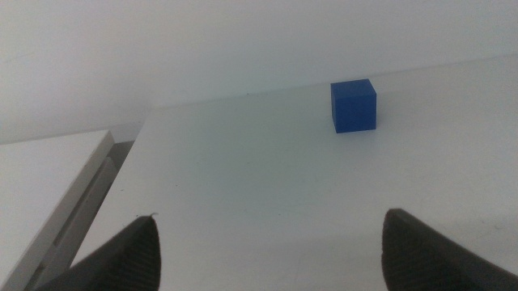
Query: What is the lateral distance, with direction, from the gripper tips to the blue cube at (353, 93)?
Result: 111 mm to the right
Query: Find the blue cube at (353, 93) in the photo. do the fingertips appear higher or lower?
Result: lower
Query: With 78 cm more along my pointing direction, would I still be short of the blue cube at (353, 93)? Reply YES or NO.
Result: NO
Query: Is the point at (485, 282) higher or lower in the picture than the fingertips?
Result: lower
